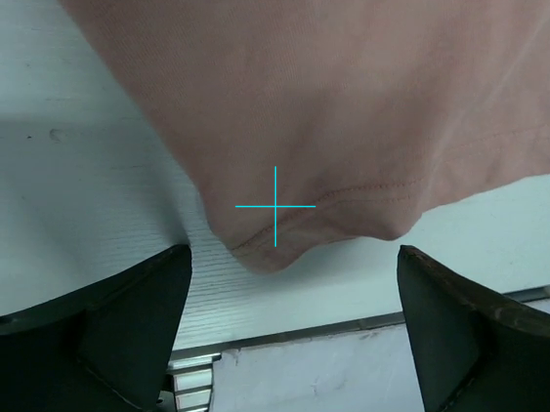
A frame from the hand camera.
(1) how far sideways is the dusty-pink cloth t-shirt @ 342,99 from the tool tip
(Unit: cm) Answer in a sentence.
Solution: That's 1.7 centimetres to the right.
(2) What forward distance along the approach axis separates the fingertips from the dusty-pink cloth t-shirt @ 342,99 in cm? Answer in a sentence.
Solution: The dusty-pink cloth t-shirt @ 342,99 is 2.1 centimetres ahead.
